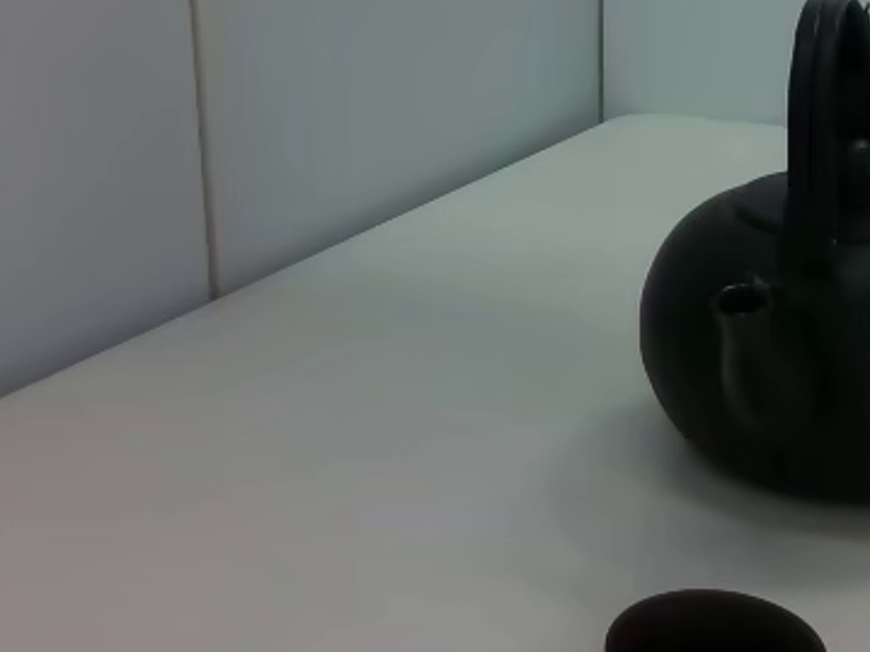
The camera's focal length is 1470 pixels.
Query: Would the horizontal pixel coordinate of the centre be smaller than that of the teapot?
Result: Yes.
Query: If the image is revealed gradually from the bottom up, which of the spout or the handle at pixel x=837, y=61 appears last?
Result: The handle.
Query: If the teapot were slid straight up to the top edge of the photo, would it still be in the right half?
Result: Yes.
